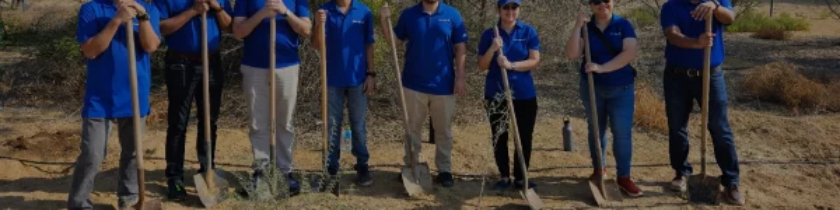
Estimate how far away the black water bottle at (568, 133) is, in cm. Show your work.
Edges: (566, 119), (568, 151)
Physical size ≈ 28.5 cm
Size in the image = √((568 − 566)² + (151 − 119)²) = 32 px
Focal length ≈ 770 px
Depth = focal length × physical size ÷ size in the image = 770 × 28.5 ÷ 32 = 685.8 cm
